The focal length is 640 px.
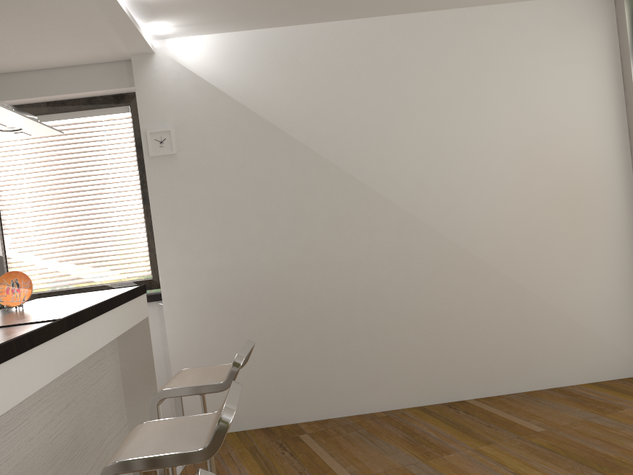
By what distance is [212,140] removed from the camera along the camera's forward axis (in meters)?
4.41

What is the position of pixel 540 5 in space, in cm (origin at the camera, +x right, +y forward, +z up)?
(158, 453, 164)

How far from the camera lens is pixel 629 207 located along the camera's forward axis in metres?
4.58

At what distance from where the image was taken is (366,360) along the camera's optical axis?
4494 mm

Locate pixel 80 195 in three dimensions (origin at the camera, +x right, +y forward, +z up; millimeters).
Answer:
(-1723, 4663, 305)

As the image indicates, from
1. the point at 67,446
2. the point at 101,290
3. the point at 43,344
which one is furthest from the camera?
the point at 101,290

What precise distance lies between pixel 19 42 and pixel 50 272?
1.65m

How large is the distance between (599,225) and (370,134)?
177 centimetres

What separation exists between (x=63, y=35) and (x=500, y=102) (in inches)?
114

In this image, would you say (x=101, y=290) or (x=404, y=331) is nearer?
(x=101, y=290)

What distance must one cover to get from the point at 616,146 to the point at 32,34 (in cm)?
393

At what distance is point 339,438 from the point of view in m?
4.06

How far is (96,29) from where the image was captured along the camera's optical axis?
3767mm

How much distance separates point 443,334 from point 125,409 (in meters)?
2.19

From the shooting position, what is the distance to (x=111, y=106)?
4.64 m

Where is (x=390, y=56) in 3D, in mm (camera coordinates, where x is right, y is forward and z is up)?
(516, 4472, 1264)

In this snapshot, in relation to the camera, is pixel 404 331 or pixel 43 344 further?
pixel 404 331

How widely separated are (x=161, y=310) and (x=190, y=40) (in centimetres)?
188

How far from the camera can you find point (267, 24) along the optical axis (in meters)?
4.33

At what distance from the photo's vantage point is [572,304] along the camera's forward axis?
457 cm

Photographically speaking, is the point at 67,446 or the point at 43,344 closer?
the point at 43,344

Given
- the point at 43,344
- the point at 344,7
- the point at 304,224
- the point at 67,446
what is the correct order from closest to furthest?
the point at 43,344
the point at 67,446
the point at 344,7
the point at 304,224

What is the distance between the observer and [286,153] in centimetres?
444
